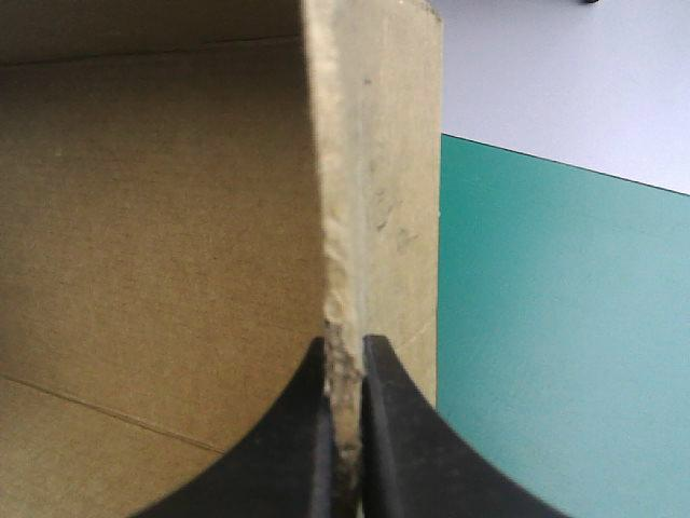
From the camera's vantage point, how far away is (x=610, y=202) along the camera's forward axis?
20.44 inches

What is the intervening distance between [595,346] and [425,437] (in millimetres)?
418

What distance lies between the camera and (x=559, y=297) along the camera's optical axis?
0.48m

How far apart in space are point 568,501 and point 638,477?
52 millimetres

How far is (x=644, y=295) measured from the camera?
1.501ft

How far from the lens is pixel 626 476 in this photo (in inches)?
15.22

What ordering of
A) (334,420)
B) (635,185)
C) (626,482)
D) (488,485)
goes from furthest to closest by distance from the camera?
(635,185)
(626,482)
(334,420)
(488,485)

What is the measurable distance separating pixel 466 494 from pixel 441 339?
0.43m

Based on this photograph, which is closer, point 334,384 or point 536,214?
point 334,384

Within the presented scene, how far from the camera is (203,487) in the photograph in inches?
2.54

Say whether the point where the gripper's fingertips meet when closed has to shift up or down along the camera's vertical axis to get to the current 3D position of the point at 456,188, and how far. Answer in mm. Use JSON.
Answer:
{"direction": "up", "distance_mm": 81}

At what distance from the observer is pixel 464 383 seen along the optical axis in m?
0.45

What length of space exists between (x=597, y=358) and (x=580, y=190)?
178 mm

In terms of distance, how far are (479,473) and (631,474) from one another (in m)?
0.40

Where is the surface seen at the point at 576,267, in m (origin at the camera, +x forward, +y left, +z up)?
(0.488, -0.212, -0.030)

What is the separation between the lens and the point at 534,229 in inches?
20.58

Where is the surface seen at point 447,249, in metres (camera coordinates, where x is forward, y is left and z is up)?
(0.534, -0.104, -0.016)

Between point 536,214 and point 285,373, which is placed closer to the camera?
point 285,373

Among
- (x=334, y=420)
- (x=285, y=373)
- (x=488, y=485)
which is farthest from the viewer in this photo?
(x=285, y=373)

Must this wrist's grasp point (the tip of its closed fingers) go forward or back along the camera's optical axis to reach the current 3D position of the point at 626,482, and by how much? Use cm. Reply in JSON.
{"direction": "forward", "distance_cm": 26.2}

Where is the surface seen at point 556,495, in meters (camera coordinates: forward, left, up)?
(0.391, -0.155, -0.191)

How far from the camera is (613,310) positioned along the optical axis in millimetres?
457

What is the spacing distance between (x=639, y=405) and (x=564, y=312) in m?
0.09

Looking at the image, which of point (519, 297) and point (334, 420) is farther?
point (519, 297)

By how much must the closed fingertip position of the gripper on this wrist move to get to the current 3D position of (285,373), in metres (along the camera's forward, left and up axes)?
(0.106, 0.026, -0.028)

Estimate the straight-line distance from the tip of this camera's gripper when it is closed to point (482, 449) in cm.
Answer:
34.6

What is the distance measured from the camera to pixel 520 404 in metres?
0.43
